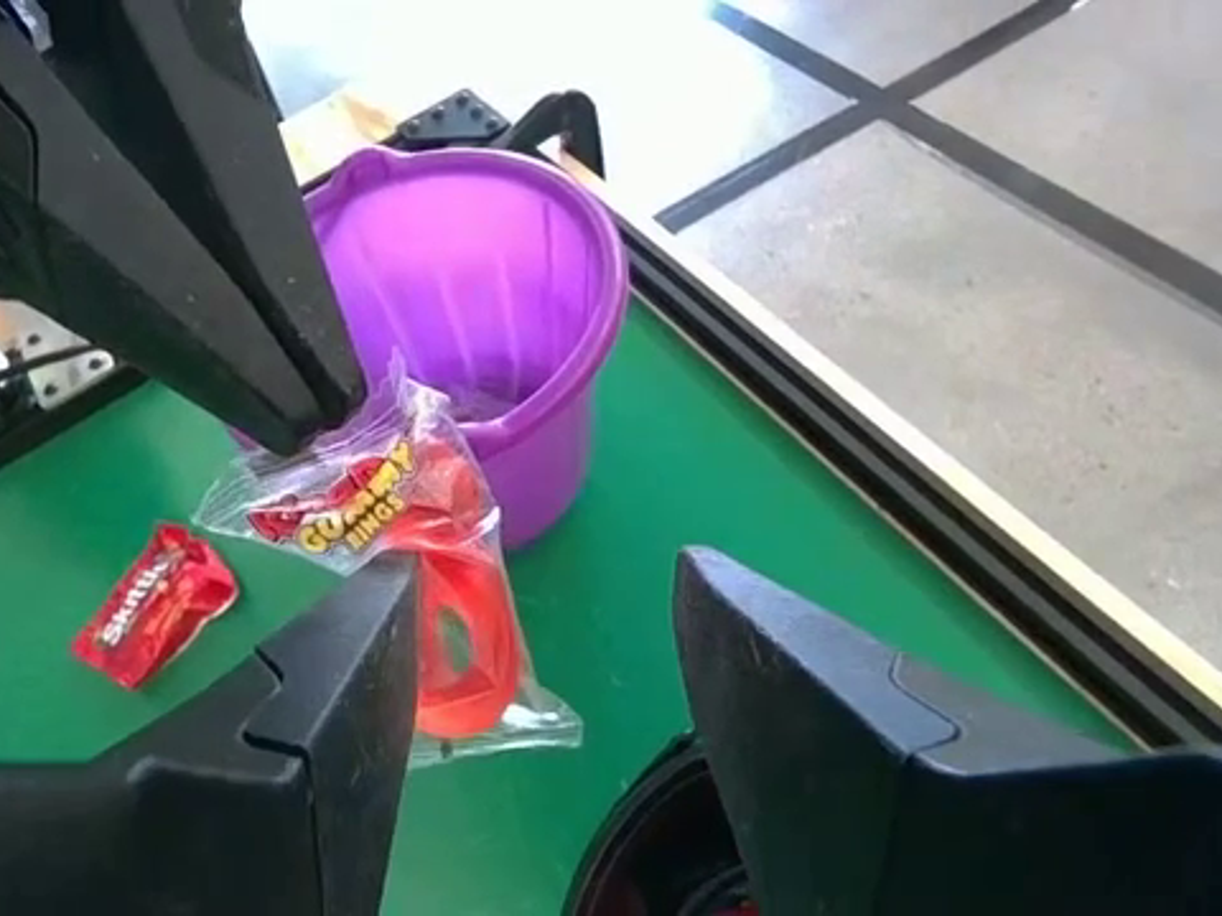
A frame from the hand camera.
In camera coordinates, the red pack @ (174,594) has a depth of 0.410 m.
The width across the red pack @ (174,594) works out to 0.077 m.
